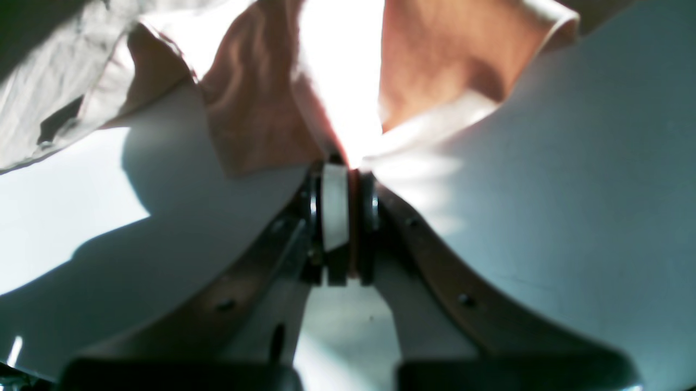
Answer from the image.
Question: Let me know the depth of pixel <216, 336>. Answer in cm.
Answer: about 5.0 cm

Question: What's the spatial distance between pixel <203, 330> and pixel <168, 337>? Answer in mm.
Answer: about 5 mm

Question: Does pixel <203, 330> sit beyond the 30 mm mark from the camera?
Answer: yes

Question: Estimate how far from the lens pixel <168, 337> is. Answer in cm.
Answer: about 5.0 cm

